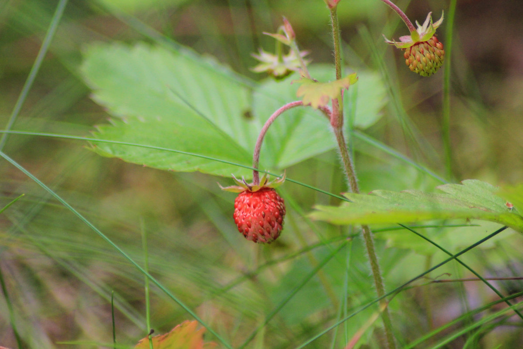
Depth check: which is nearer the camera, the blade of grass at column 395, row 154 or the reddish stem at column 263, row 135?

reddish stem

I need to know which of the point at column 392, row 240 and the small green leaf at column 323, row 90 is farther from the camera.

point at column 392, row 240

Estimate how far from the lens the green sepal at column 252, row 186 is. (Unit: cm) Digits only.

11.5

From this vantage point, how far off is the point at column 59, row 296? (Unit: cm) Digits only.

16.7

